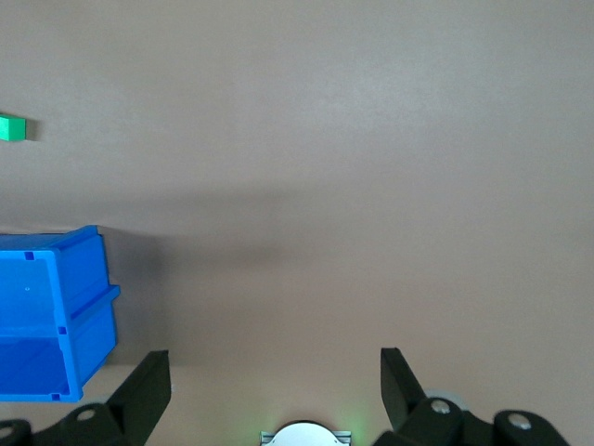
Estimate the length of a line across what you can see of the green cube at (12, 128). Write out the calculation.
True span ~ 3.9 cm
Edge pixels: (12, 116), (12, 140)
Span in pixels = 140 - 116 = 24 px
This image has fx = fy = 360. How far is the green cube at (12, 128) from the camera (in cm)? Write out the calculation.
Distance from the camera = focal length * true span / span in pixels = 360 * 3.9 / 24 = 58.5 cm
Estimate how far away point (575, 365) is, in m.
0.663
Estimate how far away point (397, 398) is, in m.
0.123
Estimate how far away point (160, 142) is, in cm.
60.7
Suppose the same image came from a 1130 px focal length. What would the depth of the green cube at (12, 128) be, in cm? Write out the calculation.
Distance from the camera = focal length * true span / span in pixels = 1130 * 3.9 / 24 = 183.6 cm
